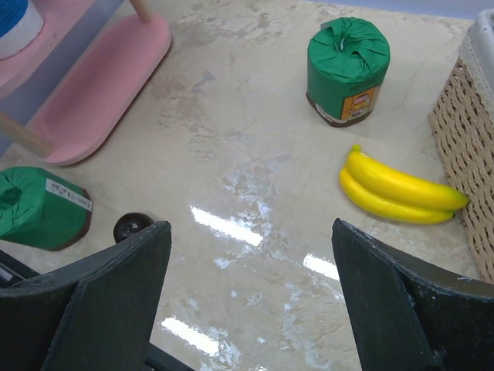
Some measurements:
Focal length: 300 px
Left/right direction to push the green roll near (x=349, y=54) to the tan wicker basket near (x=461, y=116): right.
If the robot picked up the tan wicker basket near (x=461, y=116), it would carry it to the small dark ball by moving it to the left in the frame.
The answer for where the tan wicker basket near (x=461, y=116) is vertically in the image relative to the green roll is down.
